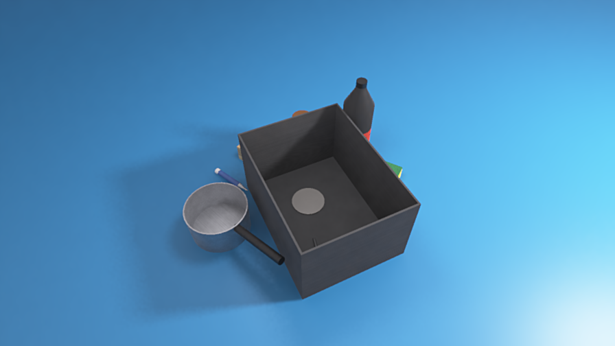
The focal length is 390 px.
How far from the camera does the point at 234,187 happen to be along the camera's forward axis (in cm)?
109.3

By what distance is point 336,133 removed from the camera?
3.919 feet

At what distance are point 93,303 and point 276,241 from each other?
0.474 metres

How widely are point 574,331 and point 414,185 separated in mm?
531

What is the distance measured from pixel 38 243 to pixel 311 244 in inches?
29.59

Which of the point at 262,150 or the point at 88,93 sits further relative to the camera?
the point at 88,93

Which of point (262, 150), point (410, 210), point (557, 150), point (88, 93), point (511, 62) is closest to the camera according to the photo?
point (410, 210)

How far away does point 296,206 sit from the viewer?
115.1 cm

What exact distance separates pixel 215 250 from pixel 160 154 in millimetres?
438

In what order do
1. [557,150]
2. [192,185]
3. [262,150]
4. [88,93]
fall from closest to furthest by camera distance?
1. [262,150]
2. [192,185]
3. [557,150]
4. [88,93]

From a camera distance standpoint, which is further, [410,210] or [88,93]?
[88,93]

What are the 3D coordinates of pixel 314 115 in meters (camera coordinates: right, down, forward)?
(0.020, -0.163, 1.117)

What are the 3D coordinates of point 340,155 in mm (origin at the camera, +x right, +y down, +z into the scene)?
(102, -55, 1228)

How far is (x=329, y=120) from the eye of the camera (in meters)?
1.159

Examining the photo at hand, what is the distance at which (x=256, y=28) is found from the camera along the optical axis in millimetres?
1833

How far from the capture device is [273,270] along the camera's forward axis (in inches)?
40.29

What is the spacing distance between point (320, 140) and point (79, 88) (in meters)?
1.012

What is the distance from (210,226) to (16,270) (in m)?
0.504

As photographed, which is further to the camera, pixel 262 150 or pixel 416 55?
pixel 416 55

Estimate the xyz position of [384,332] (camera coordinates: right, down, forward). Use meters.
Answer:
(0.180, 0.373, 0.919)

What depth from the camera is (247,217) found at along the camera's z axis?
105.2 centimetres

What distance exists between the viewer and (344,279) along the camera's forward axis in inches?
39.39

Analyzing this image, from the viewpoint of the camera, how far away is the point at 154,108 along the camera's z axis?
145.4cm
